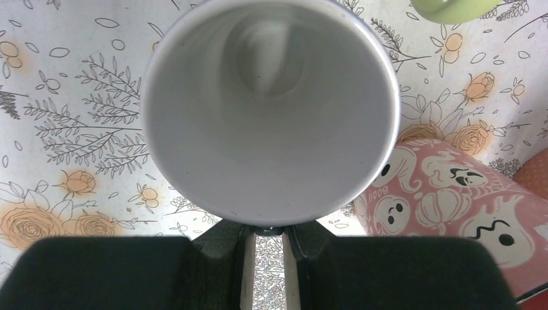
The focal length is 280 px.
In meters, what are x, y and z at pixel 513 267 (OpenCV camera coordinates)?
(0.084, 0.039, 0.097)

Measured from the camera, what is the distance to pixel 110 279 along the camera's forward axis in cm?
3.1

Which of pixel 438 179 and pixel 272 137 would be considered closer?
pixel 272 137

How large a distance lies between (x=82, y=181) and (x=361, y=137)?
7.24 inches

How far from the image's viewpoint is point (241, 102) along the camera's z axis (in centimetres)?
14.0

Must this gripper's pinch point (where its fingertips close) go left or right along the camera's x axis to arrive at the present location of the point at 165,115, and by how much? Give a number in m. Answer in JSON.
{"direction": "left", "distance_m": 0.031}

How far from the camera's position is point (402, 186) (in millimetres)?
157

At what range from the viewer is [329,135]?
0.355 feet

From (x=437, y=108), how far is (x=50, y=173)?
260mm

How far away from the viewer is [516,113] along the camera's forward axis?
19.5cm

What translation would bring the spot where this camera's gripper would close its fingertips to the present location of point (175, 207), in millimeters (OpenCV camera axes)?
(-70, 17, 51)

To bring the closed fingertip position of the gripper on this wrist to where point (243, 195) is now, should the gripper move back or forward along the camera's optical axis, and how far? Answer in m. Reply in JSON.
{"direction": "back", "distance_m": 0.054}

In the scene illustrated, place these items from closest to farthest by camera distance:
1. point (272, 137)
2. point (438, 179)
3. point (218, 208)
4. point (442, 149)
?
1. point (218, 208)
2. point (272, 137)
3. point (438, 179)
4. point (442, 149)

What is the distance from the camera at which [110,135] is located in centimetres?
17.3

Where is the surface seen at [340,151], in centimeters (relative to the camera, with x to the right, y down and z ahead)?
(2.3, -0.2, 10.0)

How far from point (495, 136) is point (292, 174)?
0.602 feet

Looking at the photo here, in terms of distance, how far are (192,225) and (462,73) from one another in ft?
0.70

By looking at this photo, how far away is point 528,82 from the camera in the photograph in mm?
185

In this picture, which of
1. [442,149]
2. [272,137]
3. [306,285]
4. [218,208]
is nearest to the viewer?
[306,285]

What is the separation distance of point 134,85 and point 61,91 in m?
0.04

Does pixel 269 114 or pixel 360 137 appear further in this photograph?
pixel 269 114

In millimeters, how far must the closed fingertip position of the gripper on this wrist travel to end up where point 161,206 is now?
95

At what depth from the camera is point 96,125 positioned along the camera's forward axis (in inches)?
6.67

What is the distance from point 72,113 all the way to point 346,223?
0.667 feet

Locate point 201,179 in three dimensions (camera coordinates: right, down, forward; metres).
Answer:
(-0.024, 0.007, 0.091)

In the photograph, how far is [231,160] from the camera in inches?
4.18
